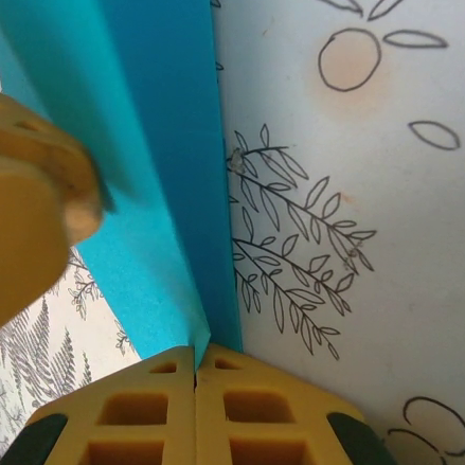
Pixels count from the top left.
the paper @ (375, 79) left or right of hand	right
